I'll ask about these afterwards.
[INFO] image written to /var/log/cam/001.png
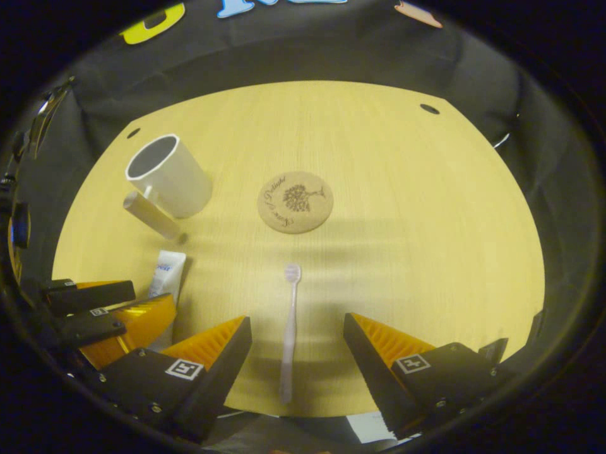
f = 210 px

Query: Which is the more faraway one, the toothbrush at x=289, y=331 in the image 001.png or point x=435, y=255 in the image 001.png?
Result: Point x=435, y=255 in the image 001.png is the more distant one.
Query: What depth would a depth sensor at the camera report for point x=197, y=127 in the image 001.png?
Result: I'd say 34.7 cm.
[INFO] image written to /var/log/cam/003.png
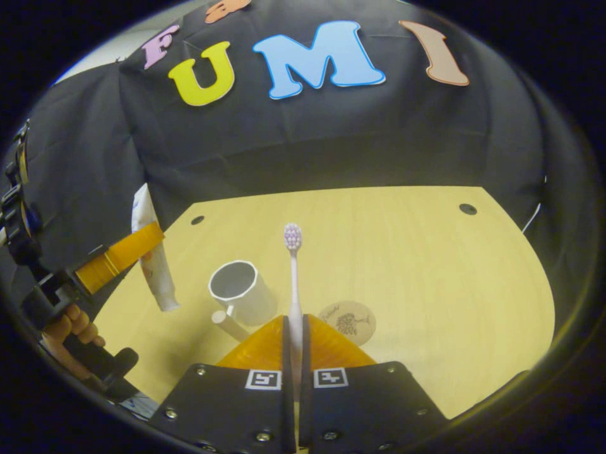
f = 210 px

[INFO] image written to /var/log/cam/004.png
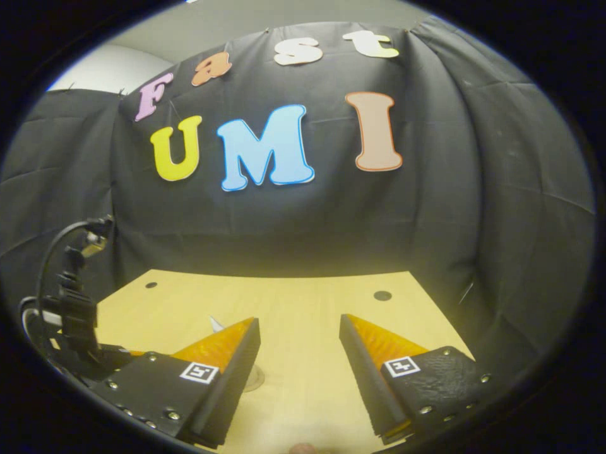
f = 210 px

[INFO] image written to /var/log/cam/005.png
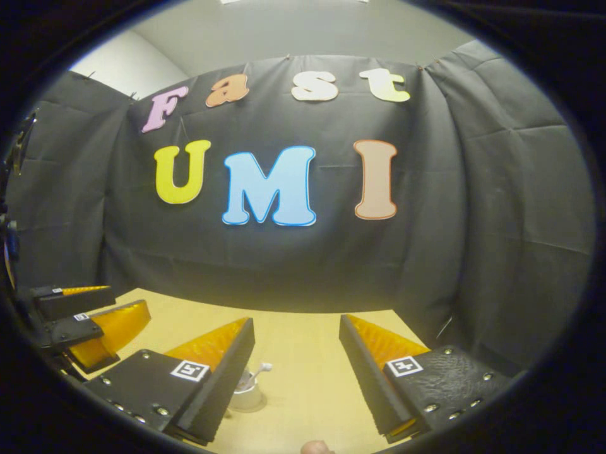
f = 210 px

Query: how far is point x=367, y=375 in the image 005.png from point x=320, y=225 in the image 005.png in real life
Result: It's about 58.9 cm.
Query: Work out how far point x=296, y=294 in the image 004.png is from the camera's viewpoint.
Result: That's 58.7 cm.
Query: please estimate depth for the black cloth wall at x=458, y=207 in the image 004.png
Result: The depth is 51.2 cm.
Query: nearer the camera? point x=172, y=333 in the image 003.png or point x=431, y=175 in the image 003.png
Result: Point x=172, y=333 in the image 003.png, I think.
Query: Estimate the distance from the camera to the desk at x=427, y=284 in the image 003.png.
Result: It's 28.9 cm away.
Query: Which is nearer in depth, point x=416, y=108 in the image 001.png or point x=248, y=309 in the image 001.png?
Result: Should be point x=248, y=309 in the image 001.png.
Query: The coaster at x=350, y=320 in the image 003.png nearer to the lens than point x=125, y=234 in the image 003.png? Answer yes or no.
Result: yes
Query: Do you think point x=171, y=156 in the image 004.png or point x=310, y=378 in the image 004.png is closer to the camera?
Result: Point x=310, y=378 in the image 004.png is closer to the camera.
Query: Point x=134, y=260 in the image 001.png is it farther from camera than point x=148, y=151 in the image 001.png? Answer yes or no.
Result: yes
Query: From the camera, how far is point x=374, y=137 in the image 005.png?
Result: Somewhere near 60.6 cm.
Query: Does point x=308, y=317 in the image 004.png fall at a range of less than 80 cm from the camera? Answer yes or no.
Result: yes
